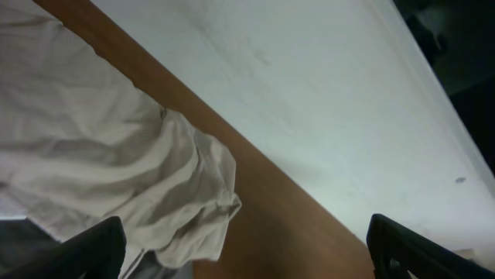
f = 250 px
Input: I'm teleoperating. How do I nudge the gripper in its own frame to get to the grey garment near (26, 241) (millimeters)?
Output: 185 mm to the left, 96 mm down, 79 mm forward
